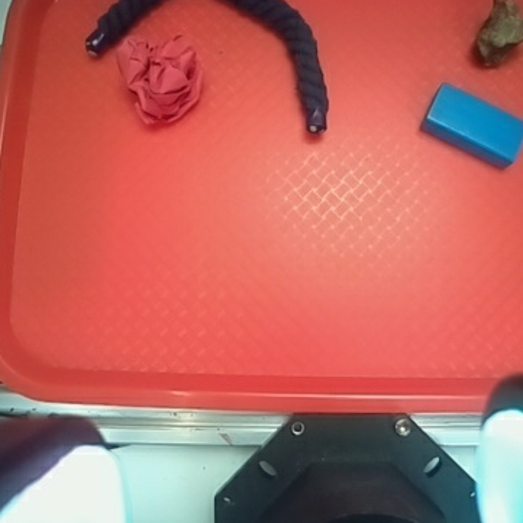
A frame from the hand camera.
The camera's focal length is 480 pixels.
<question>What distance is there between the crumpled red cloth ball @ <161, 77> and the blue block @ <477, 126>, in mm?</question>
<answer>Around 200 millimeters.</answer>
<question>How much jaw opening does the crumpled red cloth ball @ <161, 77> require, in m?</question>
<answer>Probably around 0.047 meters.</answer>
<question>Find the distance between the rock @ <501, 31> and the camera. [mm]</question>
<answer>293 millimeters or so.</answer>
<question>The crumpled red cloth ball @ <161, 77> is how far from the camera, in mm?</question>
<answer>Its depth is about 291 millimeters.</answer>
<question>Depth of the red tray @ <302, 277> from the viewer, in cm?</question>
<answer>The camera is 30.0 centimeters from the red tray @ <302, 277>.</answer>
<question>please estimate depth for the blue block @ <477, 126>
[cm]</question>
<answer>It's roughly 29.9 centimeters from the lens.</answer>
